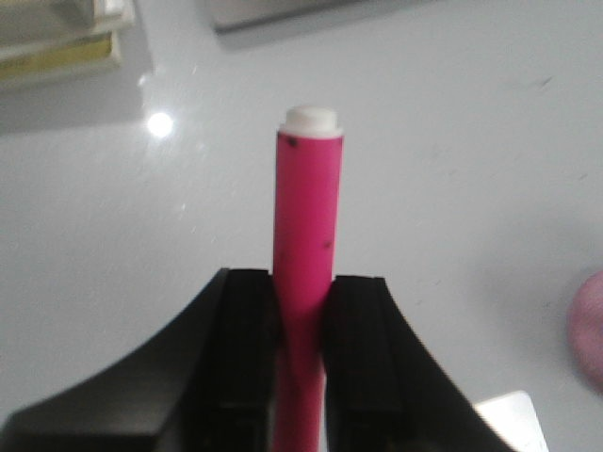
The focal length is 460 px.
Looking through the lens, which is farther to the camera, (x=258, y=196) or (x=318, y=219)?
(x=258, y=196)

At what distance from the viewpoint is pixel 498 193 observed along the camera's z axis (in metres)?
0.30

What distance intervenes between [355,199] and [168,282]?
126 millimetres

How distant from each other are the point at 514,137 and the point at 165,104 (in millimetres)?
232

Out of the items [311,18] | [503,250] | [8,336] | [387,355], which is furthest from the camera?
[311,18]

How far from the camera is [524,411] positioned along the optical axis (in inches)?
10.72

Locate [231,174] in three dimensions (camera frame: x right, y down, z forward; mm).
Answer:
(-45, -19, 293)

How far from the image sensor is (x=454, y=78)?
31.7cm

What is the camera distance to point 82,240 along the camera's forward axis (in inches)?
10.95

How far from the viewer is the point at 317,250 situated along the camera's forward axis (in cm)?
10.1

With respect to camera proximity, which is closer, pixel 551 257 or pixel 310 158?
pixel 310 158

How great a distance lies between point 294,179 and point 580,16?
0.34m

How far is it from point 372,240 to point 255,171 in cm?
8.6

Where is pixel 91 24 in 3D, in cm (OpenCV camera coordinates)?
(-12.4, -10.7, 27.5)

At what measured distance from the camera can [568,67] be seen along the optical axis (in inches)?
12.78

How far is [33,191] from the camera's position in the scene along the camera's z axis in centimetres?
28.3

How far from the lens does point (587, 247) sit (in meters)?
0.30

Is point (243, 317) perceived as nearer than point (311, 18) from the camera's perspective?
Yes

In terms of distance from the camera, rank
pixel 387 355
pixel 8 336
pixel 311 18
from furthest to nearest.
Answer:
1. pixel 311 18
2. pixel 8 336
3. pixel 387 355

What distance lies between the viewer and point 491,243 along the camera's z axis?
0.963 feet

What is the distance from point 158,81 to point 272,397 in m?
0.27

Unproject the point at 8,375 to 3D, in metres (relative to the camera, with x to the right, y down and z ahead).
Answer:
(-0.164, 0.095, 0.259)

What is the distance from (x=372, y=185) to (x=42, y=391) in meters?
0.23
